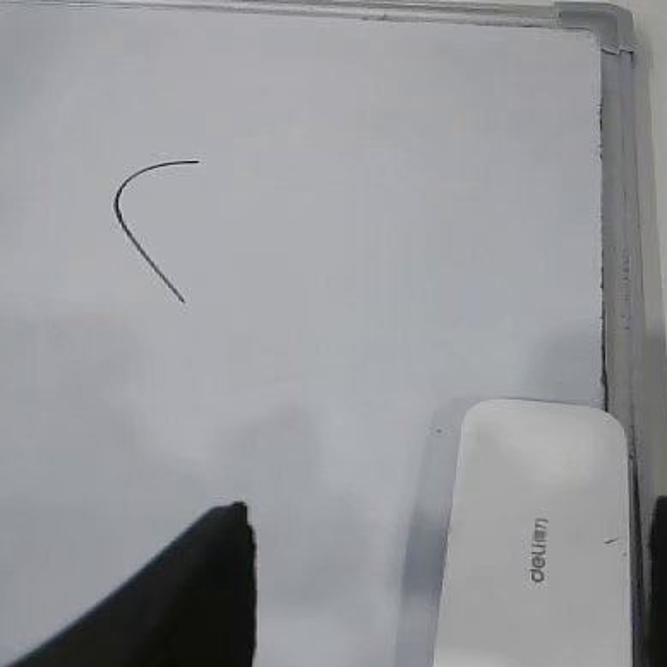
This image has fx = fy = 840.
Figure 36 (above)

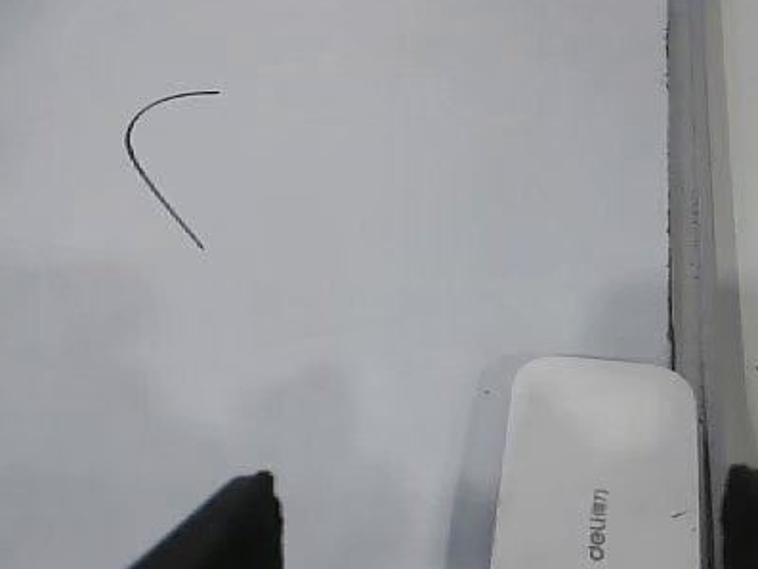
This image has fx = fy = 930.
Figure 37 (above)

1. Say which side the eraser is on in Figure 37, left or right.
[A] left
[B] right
B
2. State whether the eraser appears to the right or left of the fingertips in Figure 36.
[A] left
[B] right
B
